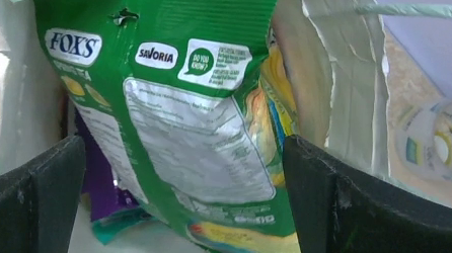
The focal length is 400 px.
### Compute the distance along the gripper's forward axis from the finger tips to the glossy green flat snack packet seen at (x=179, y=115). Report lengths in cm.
About 0.9 centimetres.

